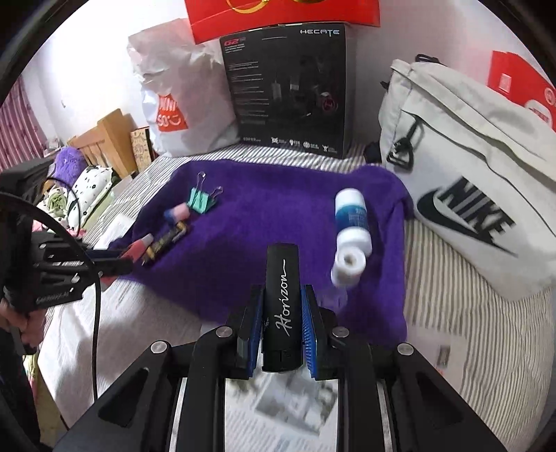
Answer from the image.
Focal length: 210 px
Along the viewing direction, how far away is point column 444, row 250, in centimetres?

21.3

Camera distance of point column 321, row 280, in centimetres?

20.6

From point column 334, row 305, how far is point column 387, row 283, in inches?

2.1

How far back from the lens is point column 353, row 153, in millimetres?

360

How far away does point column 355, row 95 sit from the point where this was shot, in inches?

12.1

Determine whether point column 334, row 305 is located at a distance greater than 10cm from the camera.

Yes

